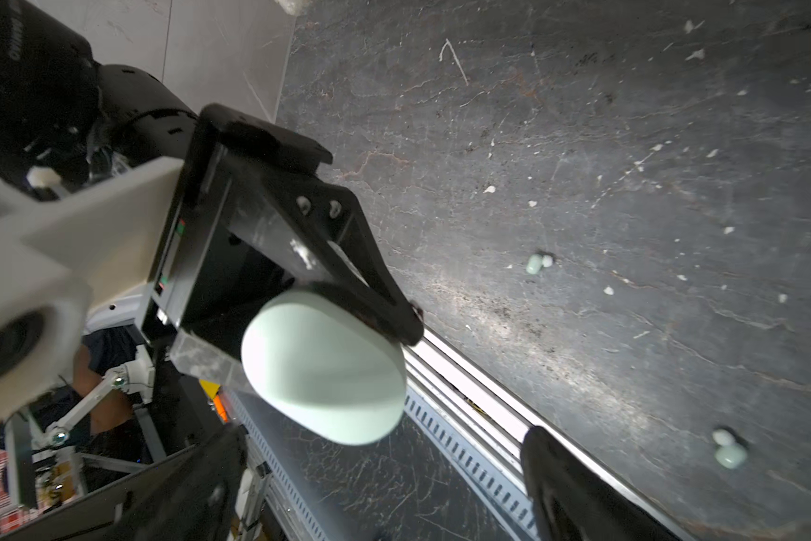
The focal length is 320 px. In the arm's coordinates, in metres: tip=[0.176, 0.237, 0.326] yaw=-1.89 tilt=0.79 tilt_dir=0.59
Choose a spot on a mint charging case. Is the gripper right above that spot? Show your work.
Mint charging case: at (324, 367)
Going straight down, the gripper lands at: (406, 421)
Gap right in the image ≈ -0.021 m
Gap up in the image ≈ 0.017 m
Image right, in the arm's axes = (cos(yaw), sin(yaw)) = (cos(-1.89), sin(-1.89)) = (-0.314, -0.949)
Image up, in the arm's axes = (-sin(yaw), cos(yaw)) = (0.949, -0.314)
Move = gap right × image right + gap up × image up = -0.021 × (-0.314, -0.949) + 0.017 × (0.949, -0.314) = (0.023, 0.015) m
Target = tip + move = (0.176, 0.237) + (0.023, 0.015) = (0.199, 0.252) m
Distance to move = √(0.023² + 0.015²) = 0.027 m
Lined up (within 0.02 m)? 0.027 ≥ 0.02, so no
